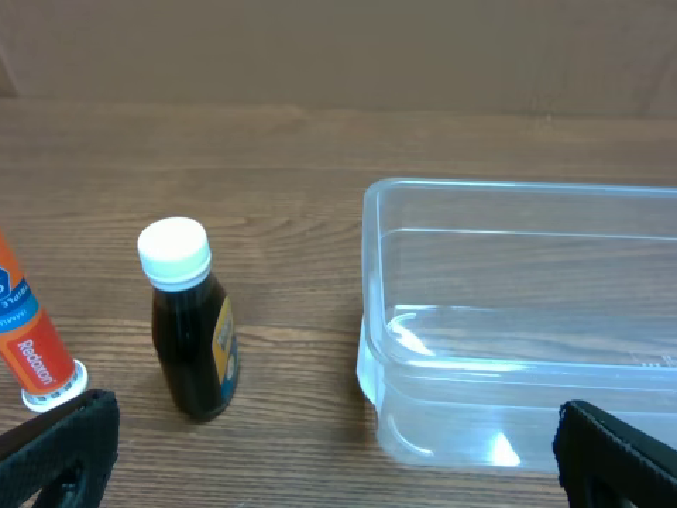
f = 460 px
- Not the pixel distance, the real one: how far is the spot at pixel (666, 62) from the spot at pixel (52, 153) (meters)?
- approximately 0.705 m
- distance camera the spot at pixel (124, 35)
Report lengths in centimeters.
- approximately 53.8 cm
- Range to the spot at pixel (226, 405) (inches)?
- approximately 10.1 in
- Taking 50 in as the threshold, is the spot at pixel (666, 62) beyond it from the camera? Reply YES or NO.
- NO
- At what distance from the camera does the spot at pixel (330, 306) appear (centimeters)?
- approximately 32.2 cm
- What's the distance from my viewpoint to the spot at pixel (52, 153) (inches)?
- approximately 19.1 in
